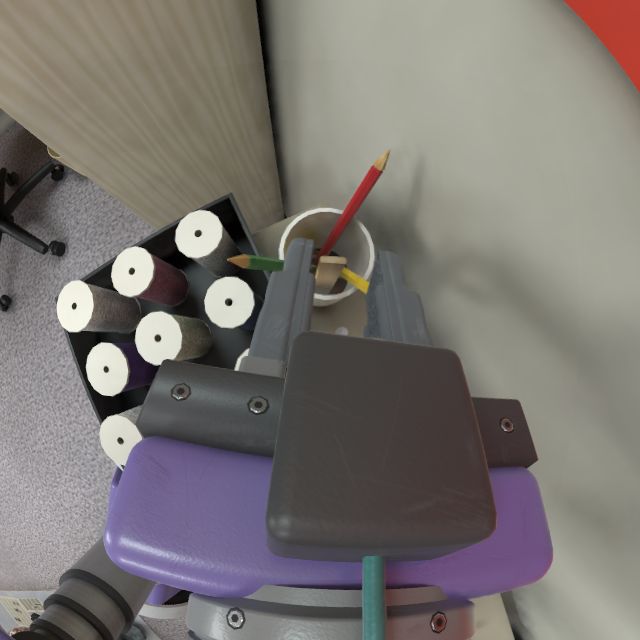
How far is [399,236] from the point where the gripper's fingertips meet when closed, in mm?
144

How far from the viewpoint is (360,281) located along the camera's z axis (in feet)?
0.702

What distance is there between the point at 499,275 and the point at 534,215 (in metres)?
0.052

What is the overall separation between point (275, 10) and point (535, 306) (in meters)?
0.358

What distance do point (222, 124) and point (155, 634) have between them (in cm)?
182.4

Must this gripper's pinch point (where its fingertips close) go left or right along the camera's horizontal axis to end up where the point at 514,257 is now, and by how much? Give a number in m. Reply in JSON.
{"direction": "right", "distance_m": 0.089}

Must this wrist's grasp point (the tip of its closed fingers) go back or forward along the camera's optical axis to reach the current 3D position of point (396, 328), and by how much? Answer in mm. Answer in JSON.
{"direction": "back", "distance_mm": 47}

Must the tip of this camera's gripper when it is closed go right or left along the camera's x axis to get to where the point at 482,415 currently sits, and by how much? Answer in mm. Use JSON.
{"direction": "right", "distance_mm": 30}

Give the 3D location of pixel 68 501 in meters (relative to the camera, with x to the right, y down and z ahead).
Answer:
(-0.973, 0.702, 0.885)

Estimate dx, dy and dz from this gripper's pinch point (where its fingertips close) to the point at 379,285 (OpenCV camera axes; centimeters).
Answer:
(1.3, 1.1, -2.9)

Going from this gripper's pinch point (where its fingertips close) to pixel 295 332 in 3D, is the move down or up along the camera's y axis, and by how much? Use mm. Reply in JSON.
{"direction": "down", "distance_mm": 28}

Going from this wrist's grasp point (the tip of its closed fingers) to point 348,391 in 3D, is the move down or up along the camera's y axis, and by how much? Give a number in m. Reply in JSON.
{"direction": "down", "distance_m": 0.035}

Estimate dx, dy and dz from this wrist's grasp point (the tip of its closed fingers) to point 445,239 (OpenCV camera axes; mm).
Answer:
(74, -30, 51)

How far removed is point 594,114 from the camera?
66mm

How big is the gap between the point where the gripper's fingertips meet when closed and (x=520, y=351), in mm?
121

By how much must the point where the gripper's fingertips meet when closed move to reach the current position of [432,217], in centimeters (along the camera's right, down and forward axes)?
(6.6, -4.5, 5.3)

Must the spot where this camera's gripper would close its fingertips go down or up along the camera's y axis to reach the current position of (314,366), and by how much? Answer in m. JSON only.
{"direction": "down", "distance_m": 0.031}

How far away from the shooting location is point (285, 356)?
0.305ft

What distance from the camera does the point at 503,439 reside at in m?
0.068

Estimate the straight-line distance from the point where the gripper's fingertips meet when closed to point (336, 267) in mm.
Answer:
18
